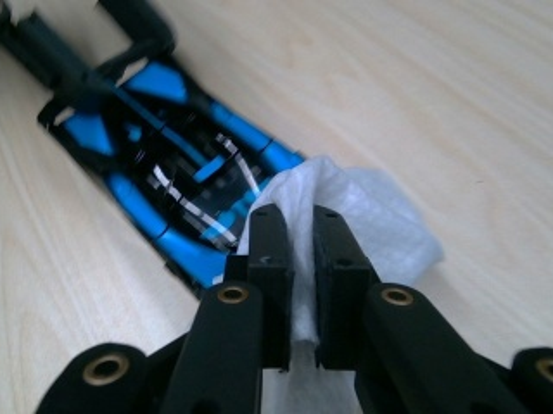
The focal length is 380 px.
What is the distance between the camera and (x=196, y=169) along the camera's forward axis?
148mm

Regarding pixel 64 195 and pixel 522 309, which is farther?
pixel 64 195

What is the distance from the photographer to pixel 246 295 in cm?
6.8

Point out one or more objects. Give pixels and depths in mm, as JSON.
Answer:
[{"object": "white wipe", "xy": [375, 223], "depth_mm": 108}, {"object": "toy car", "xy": [175, 169], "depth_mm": 149}]

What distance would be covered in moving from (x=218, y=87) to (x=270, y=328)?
16.3 cm

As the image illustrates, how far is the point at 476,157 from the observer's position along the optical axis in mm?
173

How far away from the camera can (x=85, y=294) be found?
0.479 feet

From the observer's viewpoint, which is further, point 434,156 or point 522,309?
point 434,156

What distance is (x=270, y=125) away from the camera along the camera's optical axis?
189mm

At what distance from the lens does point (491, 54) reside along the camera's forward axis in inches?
8.20

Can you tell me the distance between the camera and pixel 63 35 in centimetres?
24.0

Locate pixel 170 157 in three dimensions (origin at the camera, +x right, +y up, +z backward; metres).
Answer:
(-0.043, 0.020, -0.151)

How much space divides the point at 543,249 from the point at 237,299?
136 millimetres

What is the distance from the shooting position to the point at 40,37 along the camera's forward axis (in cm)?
13.7

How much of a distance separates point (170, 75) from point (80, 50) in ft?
0.342

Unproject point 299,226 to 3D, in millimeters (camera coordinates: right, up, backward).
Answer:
(6, -5, -92)

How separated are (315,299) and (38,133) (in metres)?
0.185

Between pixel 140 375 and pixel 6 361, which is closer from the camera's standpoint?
pixel 140 375
